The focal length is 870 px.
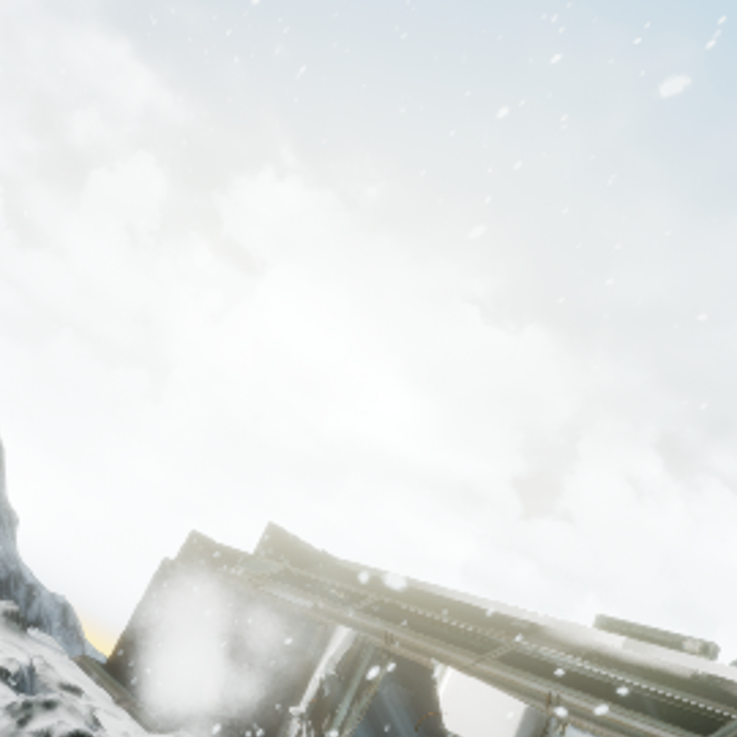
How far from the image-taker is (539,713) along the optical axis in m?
10.2

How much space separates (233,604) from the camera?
17.0 metres

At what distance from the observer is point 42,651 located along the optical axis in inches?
729

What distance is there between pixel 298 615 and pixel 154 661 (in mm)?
4943

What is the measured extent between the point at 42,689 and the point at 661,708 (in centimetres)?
1054

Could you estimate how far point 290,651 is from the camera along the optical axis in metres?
14.7

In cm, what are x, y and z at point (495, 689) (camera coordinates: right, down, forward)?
(143, 376, 1038)

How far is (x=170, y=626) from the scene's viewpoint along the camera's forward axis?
18570mm

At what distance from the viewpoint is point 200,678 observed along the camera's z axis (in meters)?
16.4

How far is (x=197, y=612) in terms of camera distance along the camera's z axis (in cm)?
1795

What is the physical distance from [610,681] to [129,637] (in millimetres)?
11835

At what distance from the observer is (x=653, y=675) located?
40.4 ft

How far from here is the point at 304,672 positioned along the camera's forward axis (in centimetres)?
1444

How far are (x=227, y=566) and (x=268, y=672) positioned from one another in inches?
199

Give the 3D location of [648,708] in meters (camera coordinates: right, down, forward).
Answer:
(4.70, 5.82, 15.33)

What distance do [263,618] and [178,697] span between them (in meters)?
2.53

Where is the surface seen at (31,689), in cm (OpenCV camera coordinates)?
(-542, 514, 1377)
